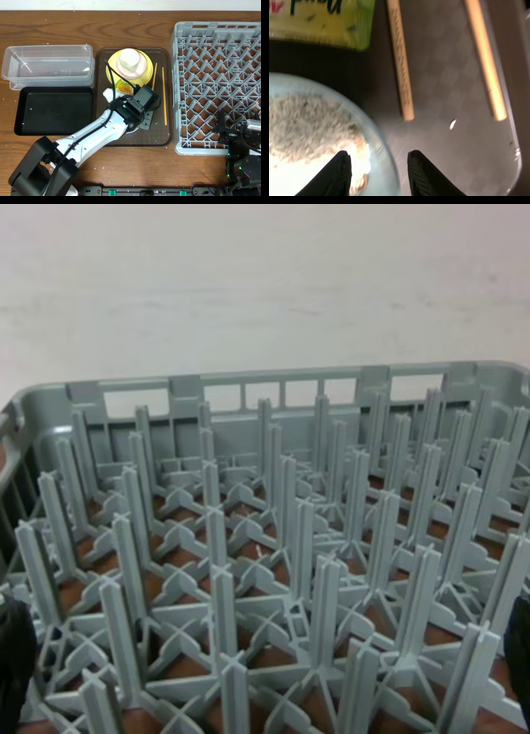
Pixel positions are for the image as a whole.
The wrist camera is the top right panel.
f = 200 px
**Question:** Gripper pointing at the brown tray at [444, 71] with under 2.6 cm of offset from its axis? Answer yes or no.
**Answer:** No.

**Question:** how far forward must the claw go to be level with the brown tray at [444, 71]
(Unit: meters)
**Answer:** 0.058 m.

